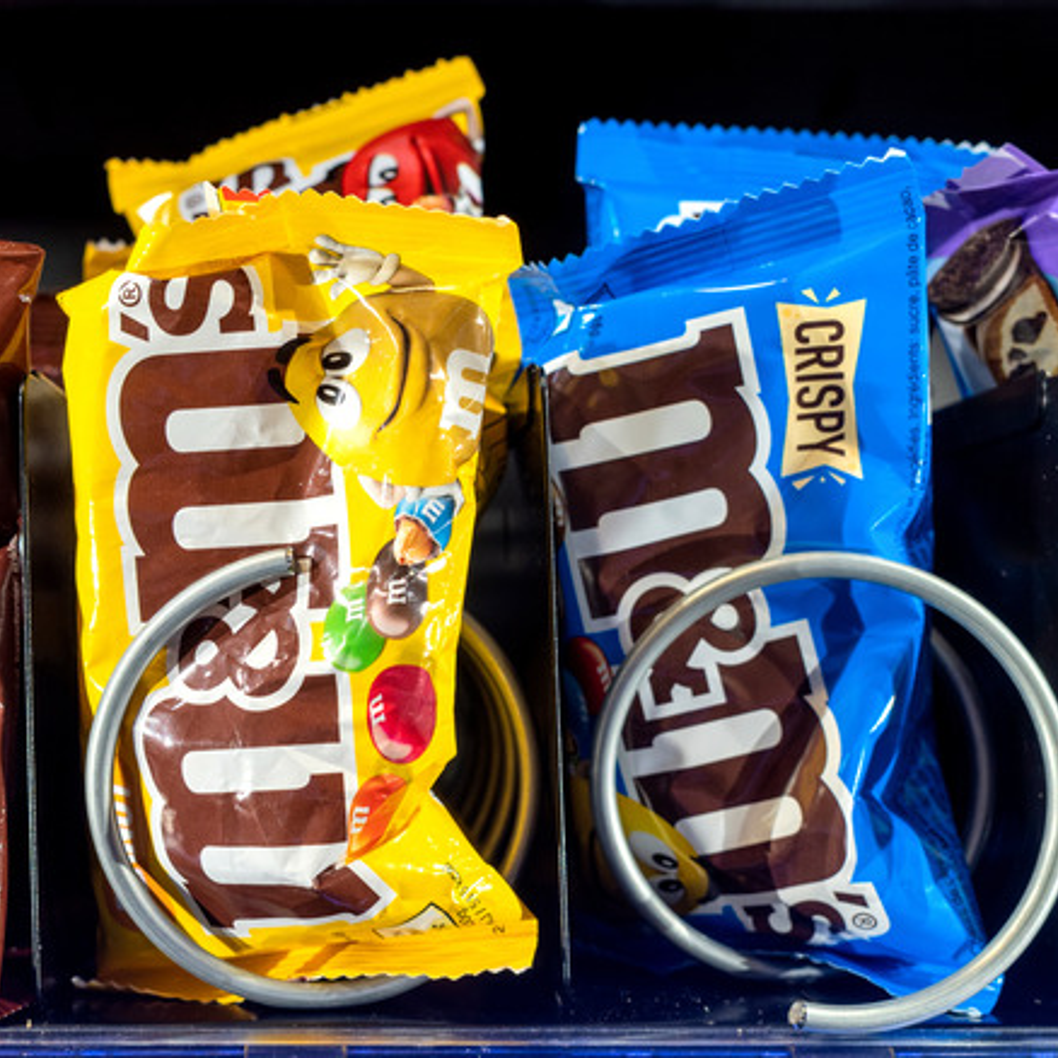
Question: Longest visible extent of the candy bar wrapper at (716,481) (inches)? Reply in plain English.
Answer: It's about 4.9 inches long.

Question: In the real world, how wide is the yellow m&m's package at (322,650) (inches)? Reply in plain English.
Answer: Something like 2.4 inches.

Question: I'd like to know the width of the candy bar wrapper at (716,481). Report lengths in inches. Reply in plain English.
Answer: Just about 2.4 inches.

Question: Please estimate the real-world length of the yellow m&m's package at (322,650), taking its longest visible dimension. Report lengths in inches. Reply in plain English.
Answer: I'd say 4.8 inches.

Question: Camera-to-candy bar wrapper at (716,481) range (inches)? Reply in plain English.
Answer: The camera is 9.8 inches from the candy bar wrapper at (716,481).

